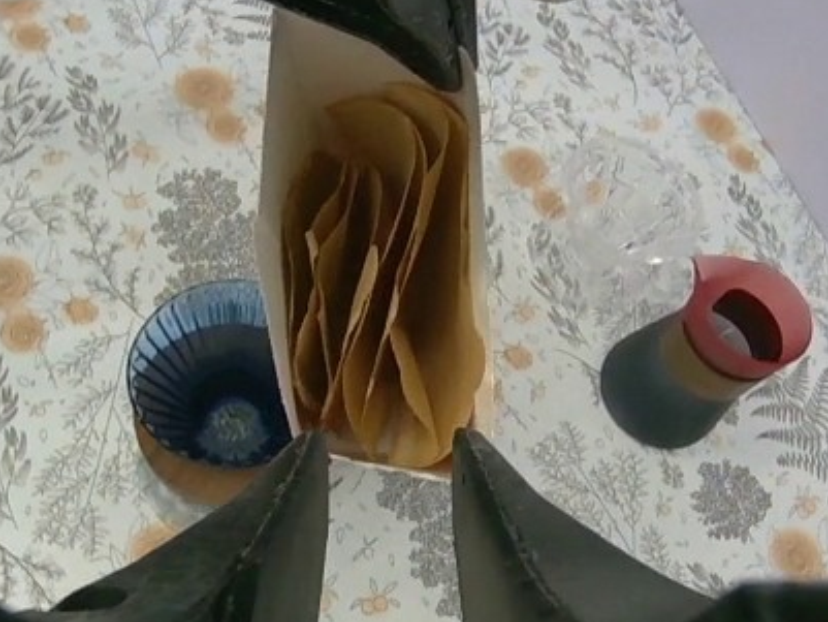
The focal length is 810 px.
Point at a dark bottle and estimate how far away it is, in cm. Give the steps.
Location: (678, 370)
Opposite edges: (631, 434), (779, 272)
Size in the image = √((779 - 631)² + (434 - 272)²) = 219 px
True size ≈ 14.6 cm
Depth = focal length · true size / size in the image = 810 · 14.6 / 219 = 54.0 cm
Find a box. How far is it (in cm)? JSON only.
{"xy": [325, 65], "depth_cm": 25.6}
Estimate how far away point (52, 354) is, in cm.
52.5
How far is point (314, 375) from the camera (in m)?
0.246
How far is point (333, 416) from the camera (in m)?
0.240
